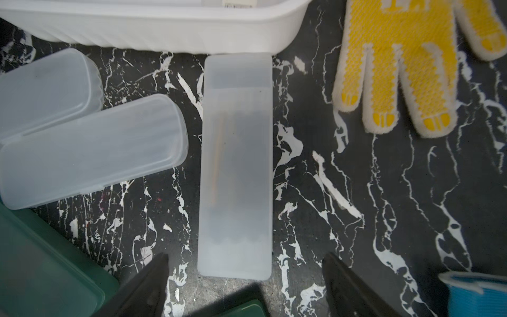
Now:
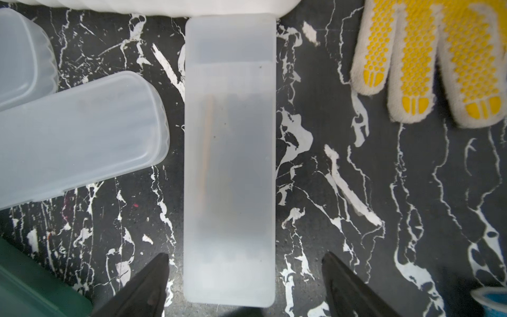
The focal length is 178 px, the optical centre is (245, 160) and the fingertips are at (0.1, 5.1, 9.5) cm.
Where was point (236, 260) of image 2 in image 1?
[240, 242]
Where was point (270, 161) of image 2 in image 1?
[268, 163]
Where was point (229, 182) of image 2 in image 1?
[235, 179]
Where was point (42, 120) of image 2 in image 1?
[91, 130]
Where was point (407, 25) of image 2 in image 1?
[374, 59]
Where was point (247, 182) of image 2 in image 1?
[249, 179]
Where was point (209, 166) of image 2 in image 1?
[220, 166]
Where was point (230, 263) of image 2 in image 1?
[235, 244]
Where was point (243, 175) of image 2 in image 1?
[246, 174]
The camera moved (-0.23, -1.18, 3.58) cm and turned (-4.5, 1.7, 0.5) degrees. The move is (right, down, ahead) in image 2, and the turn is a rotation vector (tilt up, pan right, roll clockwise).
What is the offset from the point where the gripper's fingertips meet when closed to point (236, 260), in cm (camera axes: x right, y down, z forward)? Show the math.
Match in image 1: (240, 242)
Lens distortion: small
With the camera's turn undone = (240, 242) rotated by (4.5, -1.7, -0.5) degrees = (236, 226)
Shift in y = 226 - 260 = -34 px
Pixels from centre = 226 - 160 = 66 px
Depth = (focal length * move down - pixels from centre * move ahead) / shift = (178 * (-1.18) - 66 * 3.58) / (-34) = (-210.04 - 236.28) / (-34) = -446.32 / (-34) = 13.1 cm
Right of the camera ~ -0.6 cm
Down from the camera ~ 6.9 cm
From the fingertips = (right, down, depth) - fingertips = (-0.6, 6.9, 13.1) - (0.1, 5.1, 9.5) = (-0.7, 1.8, 3.6) cm
Would the fingertips close on that exact spot? no
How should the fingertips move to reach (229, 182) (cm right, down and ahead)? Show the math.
Match in image 1: (235, 179)
Lens distortion: small
With the camera's turn undone = (235, 179) rotated by (4.5, -1.7, -0.5) degrees = (230, 165)
Shift in y = 165 - 182 = -17 px
Pixels from centre = 165 - 160 = 5 px
Depth = (focal length * move down - pixels from centre * move ahead) / shift = (178 * (-1.18) - 5 * 3.58) / (-17) = (-210.04 - 17.9) / (-17) = -227.94 / (-17) = 13.4 cm
Right of the camera = (x - centre x) * depth / focal length = (229 - 245) * 13.4 / 178 = -1.2 cm
Down from the camera = (y - centre y) * depth / focal length = (182 - 160) * 13.4 / 178 = 1.7 cm
From the fingertips = (right, down, depth) - fingertips = (-1.2, 1.7, 13.4) - (0.1, 5.1, 9.5) = (-1.3, -3.4, 3.9) cm
Would the fingertips close on that exact spot? no
